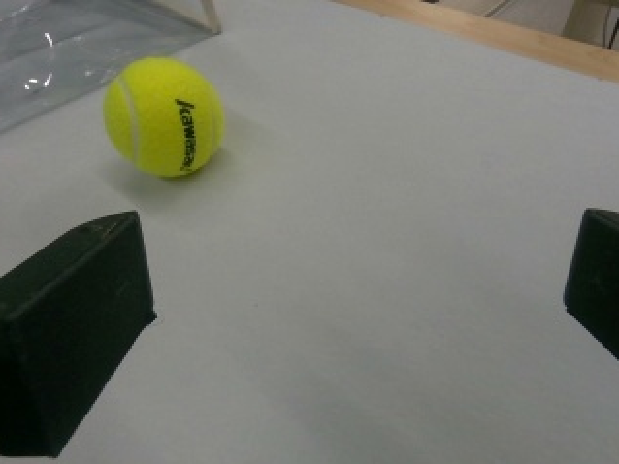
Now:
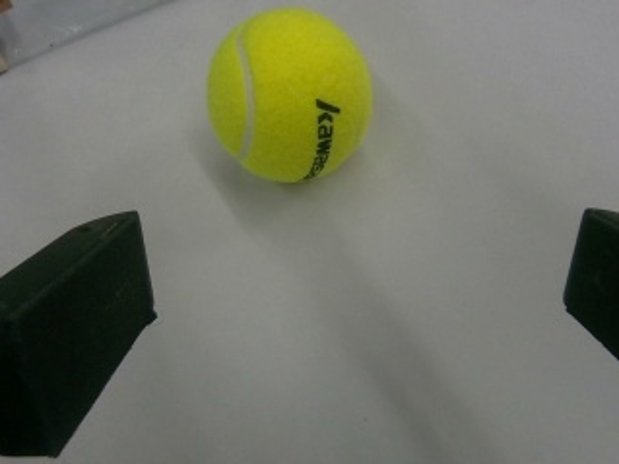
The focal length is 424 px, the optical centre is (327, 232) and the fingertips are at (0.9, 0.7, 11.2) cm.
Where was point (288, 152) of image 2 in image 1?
[164, 138]
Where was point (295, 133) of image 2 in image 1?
[166, 123]
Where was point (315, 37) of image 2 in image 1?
[168, 66]
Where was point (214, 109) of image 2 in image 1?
[110, 125]
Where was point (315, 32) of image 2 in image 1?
[168, 63]
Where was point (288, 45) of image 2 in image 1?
[151, 71]
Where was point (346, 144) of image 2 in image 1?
[206, 131]
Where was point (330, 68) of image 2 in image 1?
[182, 81]
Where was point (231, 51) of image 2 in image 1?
[115, 85]
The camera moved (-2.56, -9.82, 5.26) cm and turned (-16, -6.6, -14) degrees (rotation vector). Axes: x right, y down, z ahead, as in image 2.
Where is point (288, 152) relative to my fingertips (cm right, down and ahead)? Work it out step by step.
Match in image 1: (164, 138)
Lens distortion: small
Without the rotation = (164, 138) rotated by (16, 6.6, 14) degrees = (246, -27)
Disparity in y = -27 - 152 = -179 px
Pixels from centre = -27 - 232 = -259 px
Depth = (focal length · move down - pixels from centre · move ahead) / disparity = (424 · (-9.82) - (-259) · 5.26) / (-179) = (-4163.68 - (-1362.34)) / (-179) = -2801.34 / (-179) = 15.6 cm
Right of the camera = (x - centre x) · depth / focal length = (288 - 327) · 15.6 / 424 = -1.4 cm
Down from the camera = (y - centre y) · depth / focal length = (152 - 232) · 15.6 / 424 = -2.9 cm
From the fingertips = (right, down, depth) - fingertips = (-1.4, -2.9, 15.6) - (0.9, 0.7, 11.2) = (-2.3, -3.6, 4.4) cm
Between the fingers? no
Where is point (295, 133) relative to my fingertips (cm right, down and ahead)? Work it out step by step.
Match in image 1: (166, 123)
Lens distortion: small
Without the rotation = (166, 123) rotated by (16, 6.6, 14) degrees = (251, -45)
Disparity in y = -45 - 133 = -178 px
Pixels from centre = -45 - 232 = -277 px
Depth = (focal length · move down - pixels from centre · move ahead) / disparity = (424 · (-9.82) - (-277) · 5.26) / (-178) = (-4163.68 - (-1457.02)) / (-178) = -2706.66 / (-178) = 15.2 cm
Right of the camera = (x - centre x) · depth / focal length = (295 - 327) · 15.2 / 424 = -1.1 cm
Down from the camera = (y - centre y) · depth / focal length = (133 - 232) · 15.2 / 424 = -3.5 cm
From the fingertips = (right, down, depth) - fingertips = (-1.1, -3.5, 15.2) - (0.9, 0.7, 11.2) = (-2.0, -4.2, 4.0) cm
Between the fingers? no
